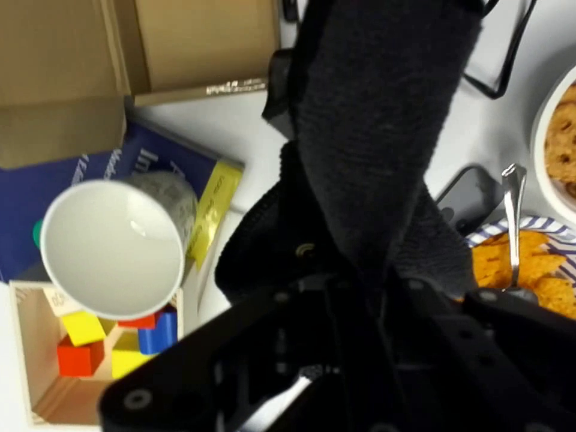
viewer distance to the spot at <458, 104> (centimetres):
39.1
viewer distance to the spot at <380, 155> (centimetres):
12.4
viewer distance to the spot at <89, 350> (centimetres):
37.3
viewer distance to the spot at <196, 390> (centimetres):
8.7
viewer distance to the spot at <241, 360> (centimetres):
10.0
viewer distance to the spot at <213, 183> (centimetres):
36.3
